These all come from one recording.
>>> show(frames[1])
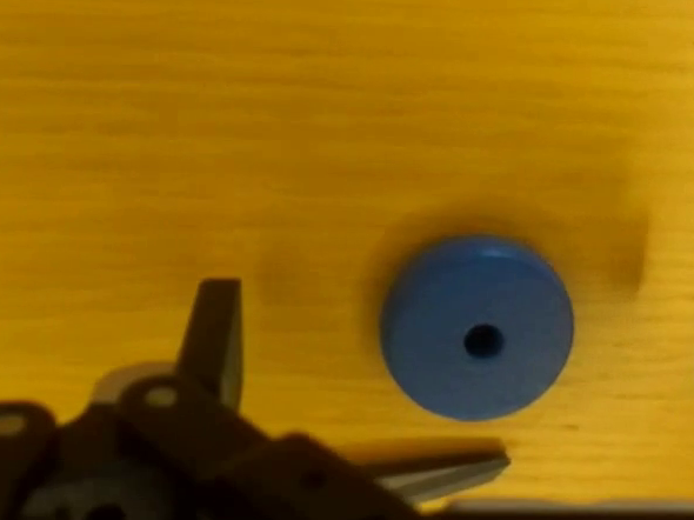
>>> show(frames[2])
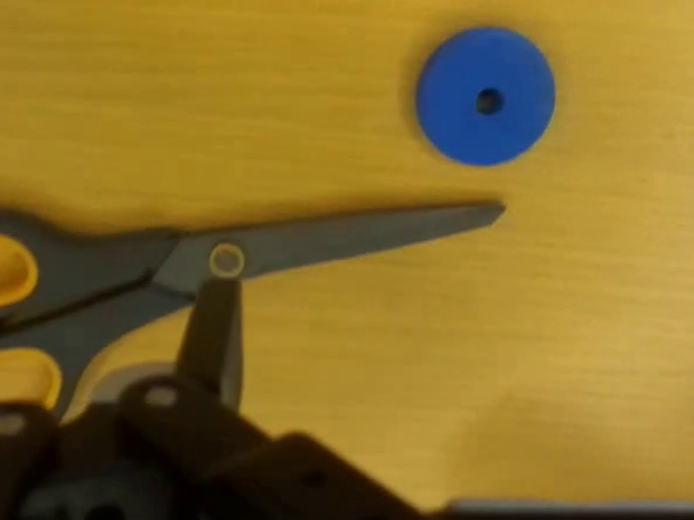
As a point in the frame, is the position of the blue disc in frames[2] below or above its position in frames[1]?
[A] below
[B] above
B
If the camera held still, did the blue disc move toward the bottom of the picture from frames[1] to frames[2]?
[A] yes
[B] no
B
